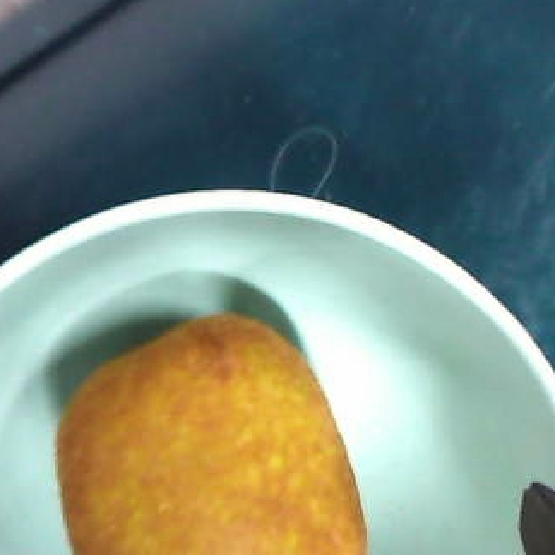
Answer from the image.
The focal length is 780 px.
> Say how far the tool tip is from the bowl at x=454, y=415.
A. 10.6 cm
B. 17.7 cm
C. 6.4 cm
C
